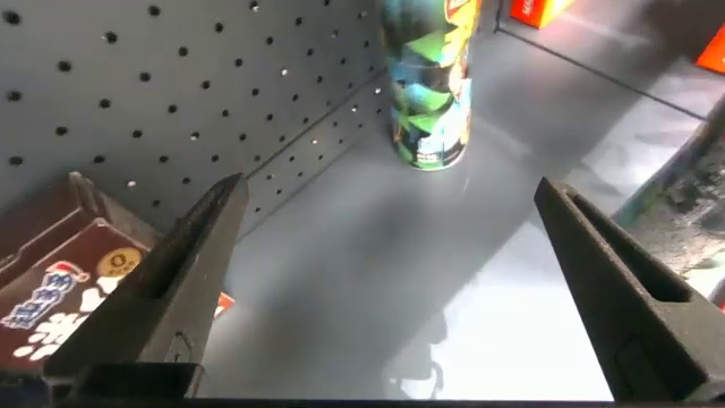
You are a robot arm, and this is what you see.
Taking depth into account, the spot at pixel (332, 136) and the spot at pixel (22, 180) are 213mm apart.
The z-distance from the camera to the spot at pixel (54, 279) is 182mm.
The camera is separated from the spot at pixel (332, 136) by 332mm.
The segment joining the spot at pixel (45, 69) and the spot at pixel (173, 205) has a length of 114mm.
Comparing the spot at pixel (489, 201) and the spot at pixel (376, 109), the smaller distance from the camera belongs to the spot at pixel (489, 201).
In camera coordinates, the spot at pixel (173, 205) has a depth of 264mm.
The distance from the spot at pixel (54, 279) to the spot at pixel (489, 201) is 290mm.
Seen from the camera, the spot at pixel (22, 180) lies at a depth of 190mm.
